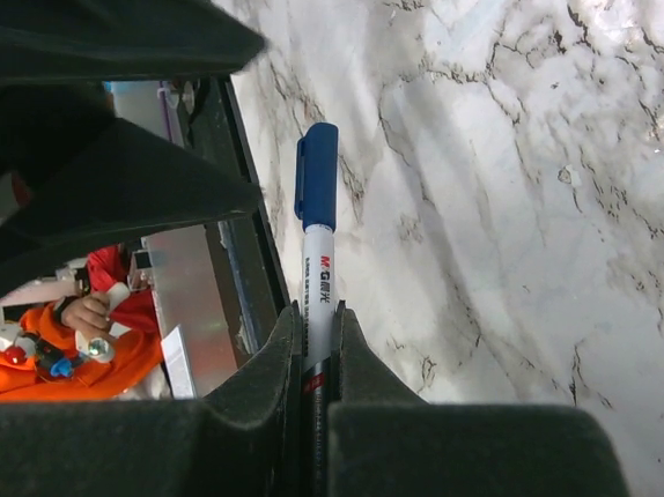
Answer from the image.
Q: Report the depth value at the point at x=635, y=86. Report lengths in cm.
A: 11.1 cm
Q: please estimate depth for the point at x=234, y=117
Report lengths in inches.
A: 14.8 in
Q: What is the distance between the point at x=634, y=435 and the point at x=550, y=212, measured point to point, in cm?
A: 6.7 cm
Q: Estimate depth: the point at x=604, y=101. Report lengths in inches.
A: 4.6 in
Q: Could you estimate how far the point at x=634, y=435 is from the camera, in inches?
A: 4.8 in
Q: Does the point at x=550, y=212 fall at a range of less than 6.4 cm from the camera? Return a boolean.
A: false
